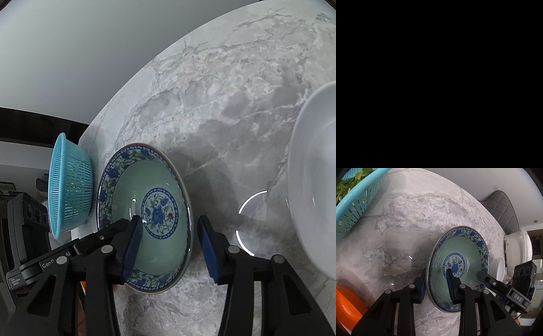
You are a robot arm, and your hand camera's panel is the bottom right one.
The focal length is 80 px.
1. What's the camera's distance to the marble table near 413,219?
0.114 m.
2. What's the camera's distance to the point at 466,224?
0.170 m.
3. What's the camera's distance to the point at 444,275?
0.139 m.
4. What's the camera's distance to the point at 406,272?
0.106 m.
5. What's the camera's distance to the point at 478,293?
0.066 m.
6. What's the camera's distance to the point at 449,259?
0.150 m.
